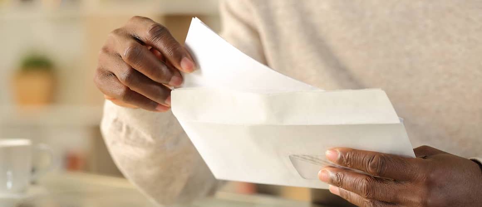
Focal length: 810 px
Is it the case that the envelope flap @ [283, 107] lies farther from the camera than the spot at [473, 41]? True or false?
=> false
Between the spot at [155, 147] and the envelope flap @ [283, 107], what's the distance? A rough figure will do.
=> That's roughly 35 cm.
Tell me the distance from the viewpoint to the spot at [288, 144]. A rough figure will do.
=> It's roughly 79 cm from the lens.
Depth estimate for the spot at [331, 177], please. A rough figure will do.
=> Its depth is about 78 cm.
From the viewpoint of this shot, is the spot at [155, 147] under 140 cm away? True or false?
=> true
